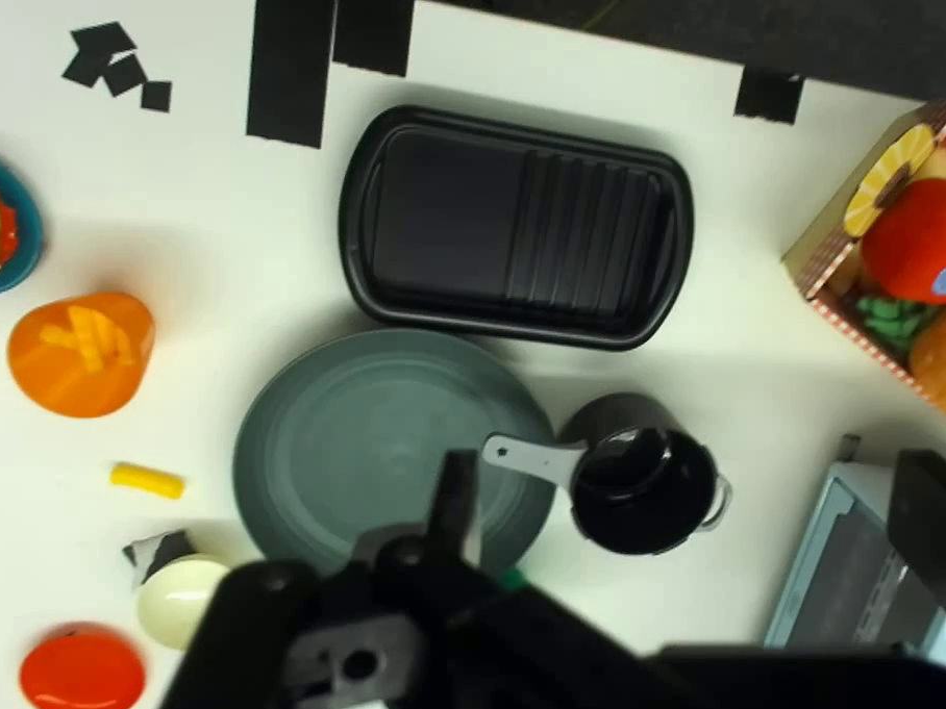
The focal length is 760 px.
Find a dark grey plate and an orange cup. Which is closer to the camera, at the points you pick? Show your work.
Dark grey plate: at (353, 436), depth ≈ 61.6 cm
Orange cup: at (50, 369), depth ≈ 50.3 cm
Comparison: 50.3 < 61.6
Answer: orange cup
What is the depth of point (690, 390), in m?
0.65
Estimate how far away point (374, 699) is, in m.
0.12
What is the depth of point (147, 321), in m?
0.54
